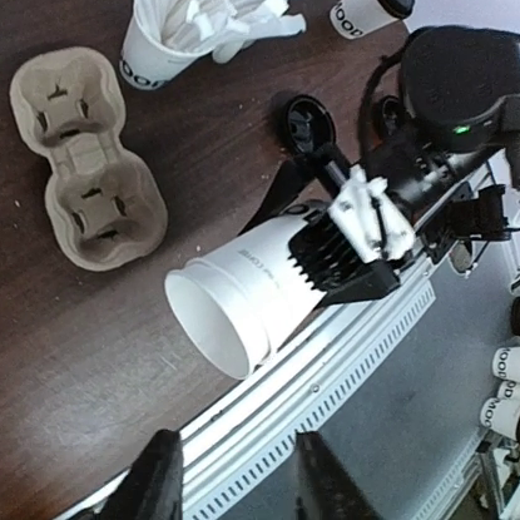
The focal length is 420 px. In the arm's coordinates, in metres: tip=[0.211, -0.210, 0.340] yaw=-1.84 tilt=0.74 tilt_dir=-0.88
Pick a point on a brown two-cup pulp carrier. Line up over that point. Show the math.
Brown two-cup pulp carrier: pixel (88, 158)
Spot straight below the gripper: (79, 332)
Offset right in the picture ≈ -0.007 m (measured parallel to the ground, though from here the point appears right of the landing spot)
Offset up in the picture ≈ 0.159 m
Picture right, in the arm's axes = (cos(yaw), sin(yaw)) = (cos(-1.84), sin(-1.84)) = (-0.266, -0.964)
Picture up, in the arm's axes = (-sin(yaw), cos(yaw)) = (0.964, -0.266)
Move = offset right · picture right + offset up · picture up = -0.007 · (-0.266, -0.964) + 0.159 · (0.964, -0.266) = (0.155, -0.036) m
New position = tip + move = (0.211, -0.210) + (0.155, -0.036) = (0.366, -0.246) m
Length of the move = √(0.155² + (-0.036)²) = 0.159 m
Lined up before the move (within 0.02 m)? 0.159 ≥ 0.02, so no
